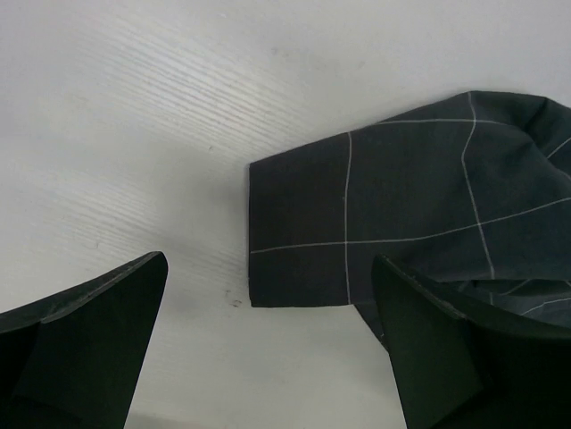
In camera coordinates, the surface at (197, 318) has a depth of 27 centimetres.
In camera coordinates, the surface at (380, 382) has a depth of 32 centimetres.
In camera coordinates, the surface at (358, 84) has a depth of 25 centimetres.
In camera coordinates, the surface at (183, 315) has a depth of 26 centimetres.
